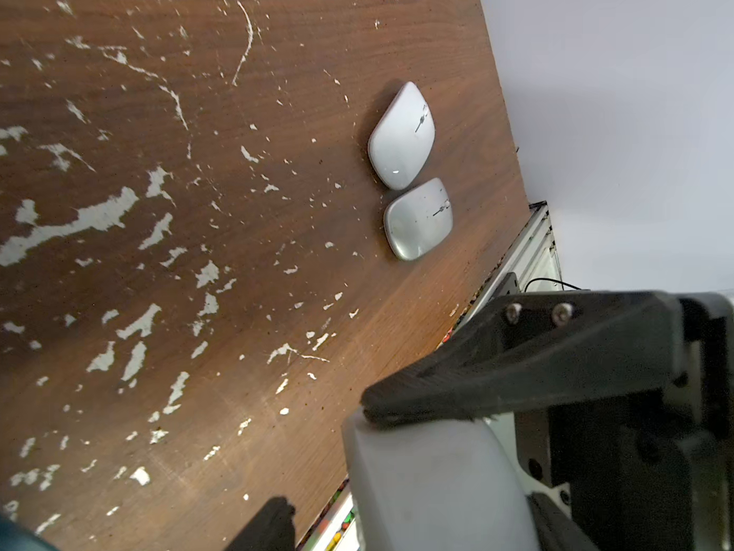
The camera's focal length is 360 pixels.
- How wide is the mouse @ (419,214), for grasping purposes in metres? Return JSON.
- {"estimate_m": 0.056}
